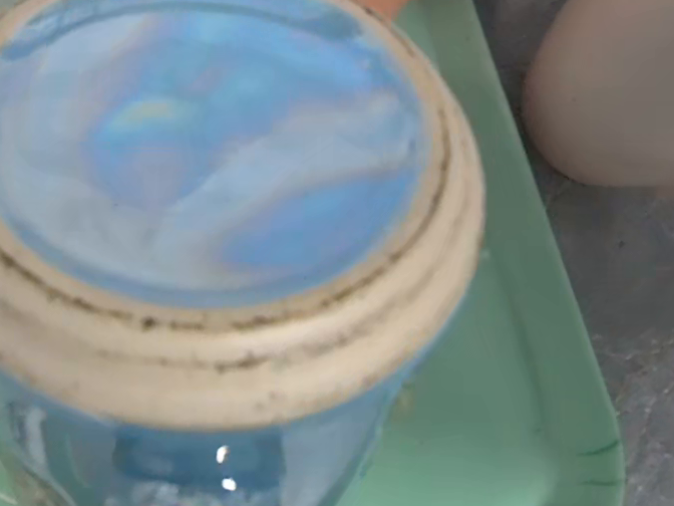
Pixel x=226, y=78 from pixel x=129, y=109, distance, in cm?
Straight line: 1.4 centimeters.
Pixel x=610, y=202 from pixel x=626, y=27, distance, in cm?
Straight line: 8.6 centimeters.
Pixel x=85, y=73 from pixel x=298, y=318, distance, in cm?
Straight line: 4.4 centimeters.
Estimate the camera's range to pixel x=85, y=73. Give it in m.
0.088 meters, roughly.
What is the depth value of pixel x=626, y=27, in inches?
Pixel x=626, y=27 sits about 8.4 inches away.
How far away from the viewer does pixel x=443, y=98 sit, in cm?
Somewhere near 10.0 centimeters.
